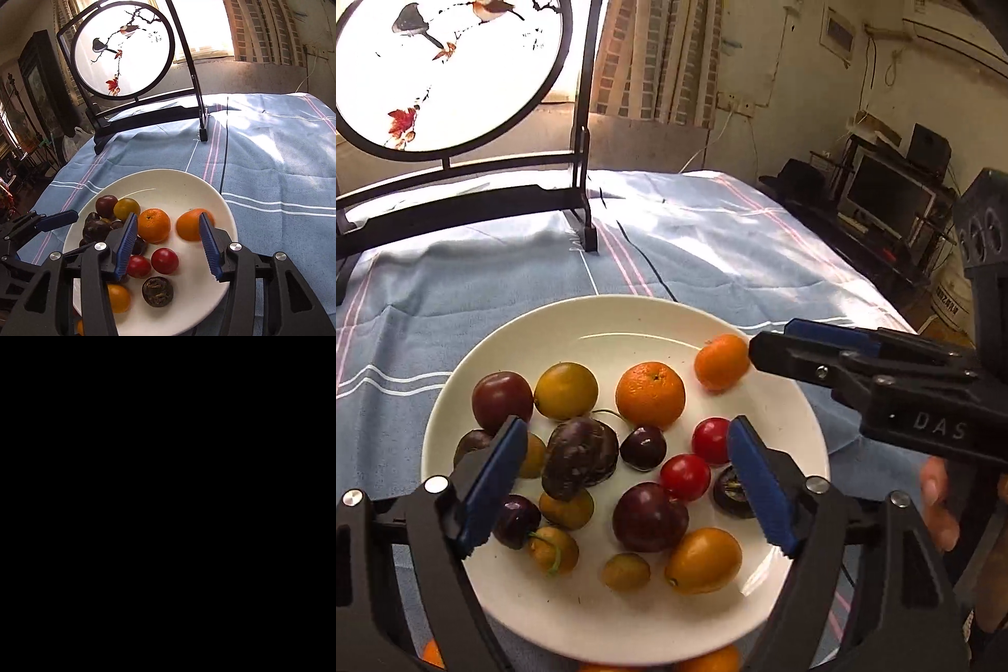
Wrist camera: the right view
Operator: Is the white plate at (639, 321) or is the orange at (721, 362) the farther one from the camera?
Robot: the white plate
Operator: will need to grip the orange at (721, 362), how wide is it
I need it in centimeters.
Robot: ~4.5 cm
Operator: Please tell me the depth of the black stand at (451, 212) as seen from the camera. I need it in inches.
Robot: ~13.2 in
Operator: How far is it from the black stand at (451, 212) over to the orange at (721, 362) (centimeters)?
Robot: ~35.8 cm
